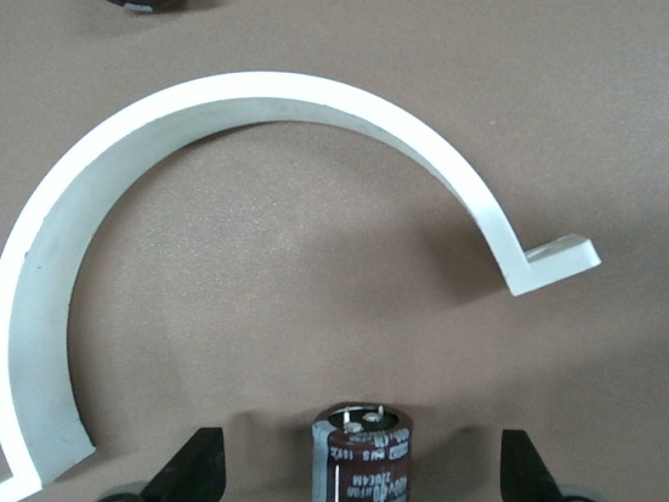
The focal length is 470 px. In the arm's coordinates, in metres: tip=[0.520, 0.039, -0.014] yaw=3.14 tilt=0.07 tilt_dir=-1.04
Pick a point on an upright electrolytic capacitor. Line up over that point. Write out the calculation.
Upright electrolytic capacitor: pixel (364, 491)
Going straight down, the gripper lands at: (362, 455)
Offset right in the image ≈ 0.004 m
Offset up in the image ≈ 0.004 m
Image right, in the arm's axes = (cos(yaw), sin(yaw)) = (cos(3.14), sin(3.14)) = (-1.000, 0.002)
Image up, in the arm's axes = (-sin(yaw), cos(yaw)) = (-0.002, -1.000)
Move = offset right × image right + offset up × image up = 0.004 × (-1.000, 0.002) + 0.004 × (-0.002, -1.000) = (-0.004, -0.004) m
Goal = tip + move = (0.520, 0.039) + (-0.004, -0.004) = (0.516, 0.035) m
Distance to move = √((-0.004)² + (-0.004)²) = 0.006 m
Already lined up (within 0.02 m)? 0.006 < 0.02, so yes
